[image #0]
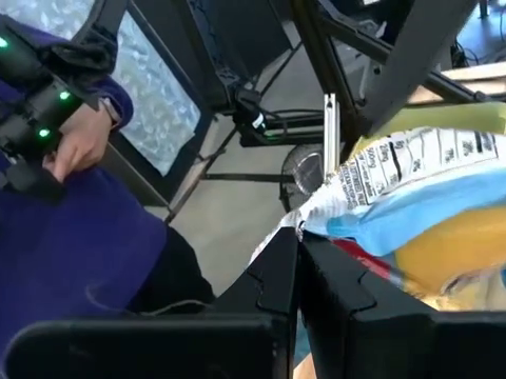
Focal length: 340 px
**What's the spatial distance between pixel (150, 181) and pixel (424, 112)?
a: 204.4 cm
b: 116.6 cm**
a

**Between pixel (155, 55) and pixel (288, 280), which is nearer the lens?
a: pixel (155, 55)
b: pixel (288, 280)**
b

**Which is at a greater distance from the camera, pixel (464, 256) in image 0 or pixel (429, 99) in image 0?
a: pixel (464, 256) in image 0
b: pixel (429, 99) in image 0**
b

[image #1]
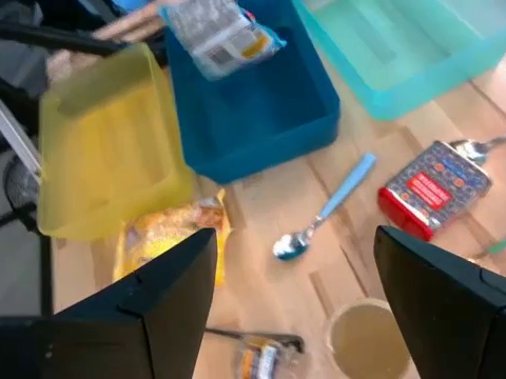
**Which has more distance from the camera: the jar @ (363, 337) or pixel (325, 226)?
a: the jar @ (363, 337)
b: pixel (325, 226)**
b

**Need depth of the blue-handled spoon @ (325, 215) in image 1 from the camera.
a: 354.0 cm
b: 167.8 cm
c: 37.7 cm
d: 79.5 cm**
c

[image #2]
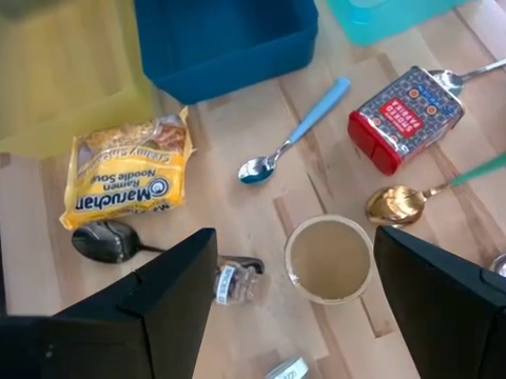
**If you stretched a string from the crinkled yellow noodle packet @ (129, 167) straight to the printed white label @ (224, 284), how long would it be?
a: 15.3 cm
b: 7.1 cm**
a

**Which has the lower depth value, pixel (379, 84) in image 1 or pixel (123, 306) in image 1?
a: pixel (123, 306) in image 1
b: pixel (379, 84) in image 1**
a

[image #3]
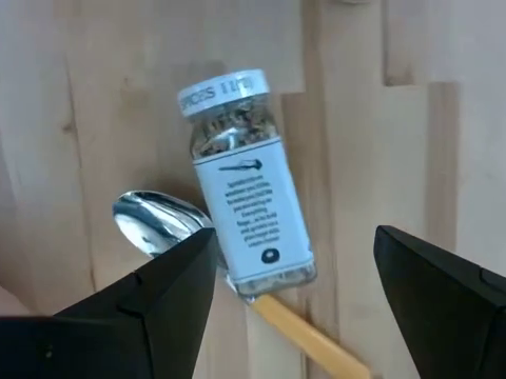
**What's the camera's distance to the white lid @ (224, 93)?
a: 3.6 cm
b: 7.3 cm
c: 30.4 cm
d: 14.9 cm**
d

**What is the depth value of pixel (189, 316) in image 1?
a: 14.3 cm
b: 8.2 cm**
b

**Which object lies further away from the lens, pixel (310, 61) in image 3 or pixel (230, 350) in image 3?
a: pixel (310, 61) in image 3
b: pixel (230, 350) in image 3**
b

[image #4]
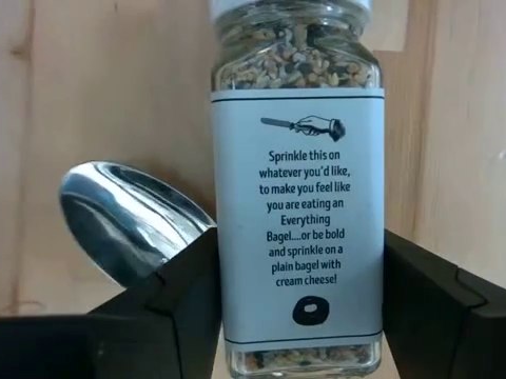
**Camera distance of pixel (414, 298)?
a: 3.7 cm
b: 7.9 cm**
b

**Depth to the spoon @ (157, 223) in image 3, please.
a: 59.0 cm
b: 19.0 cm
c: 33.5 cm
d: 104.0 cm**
b

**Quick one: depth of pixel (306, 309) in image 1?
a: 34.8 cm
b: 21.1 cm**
a

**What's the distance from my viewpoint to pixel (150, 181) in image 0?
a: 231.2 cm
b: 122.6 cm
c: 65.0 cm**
a

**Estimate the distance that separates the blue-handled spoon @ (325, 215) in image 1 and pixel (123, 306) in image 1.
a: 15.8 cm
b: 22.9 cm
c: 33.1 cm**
c

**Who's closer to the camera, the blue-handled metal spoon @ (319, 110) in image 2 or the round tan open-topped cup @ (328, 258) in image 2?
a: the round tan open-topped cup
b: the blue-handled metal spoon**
a

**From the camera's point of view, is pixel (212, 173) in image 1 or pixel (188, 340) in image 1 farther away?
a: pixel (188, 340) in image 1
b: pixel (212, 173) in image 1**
b

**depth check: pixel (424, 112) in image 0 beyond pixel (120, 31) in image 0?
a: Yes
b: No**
b

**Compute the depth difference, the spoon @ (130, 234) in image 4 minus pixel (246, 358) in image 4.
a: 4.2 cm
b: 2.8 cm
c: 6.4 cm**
b

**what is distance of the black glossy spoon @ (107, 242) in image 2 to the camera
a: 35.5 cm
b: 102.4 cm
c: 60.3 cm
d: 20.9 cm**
a

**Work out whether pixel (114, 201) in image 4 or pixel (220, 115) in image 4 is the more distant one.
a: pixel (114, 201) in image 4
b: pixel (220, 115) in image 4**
a

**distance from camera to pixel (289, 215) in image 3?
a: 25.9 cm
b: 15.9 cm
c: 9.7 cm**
b

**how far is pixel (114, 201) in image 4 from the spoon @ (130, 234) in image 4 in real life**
1.2 cm

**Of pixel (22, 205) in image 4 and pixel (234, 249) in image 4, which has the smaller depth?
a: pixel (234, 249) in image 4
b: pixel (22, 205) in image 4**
a

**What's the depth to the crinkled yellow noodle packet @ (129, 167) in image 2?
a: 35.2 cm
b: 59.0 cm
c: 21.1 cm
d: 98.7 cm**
a

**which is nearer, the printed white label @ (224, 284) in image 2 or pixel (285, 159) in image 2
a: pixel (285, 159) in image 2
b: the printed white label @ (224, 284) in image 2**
b

